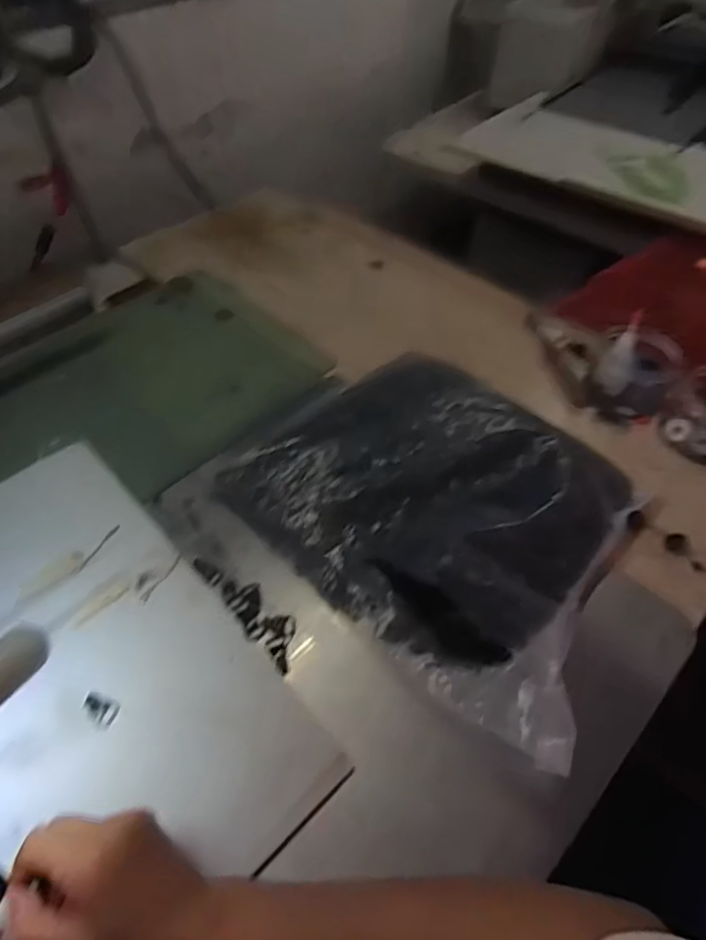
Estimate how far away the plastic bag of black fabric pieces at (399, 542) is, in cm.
51.2
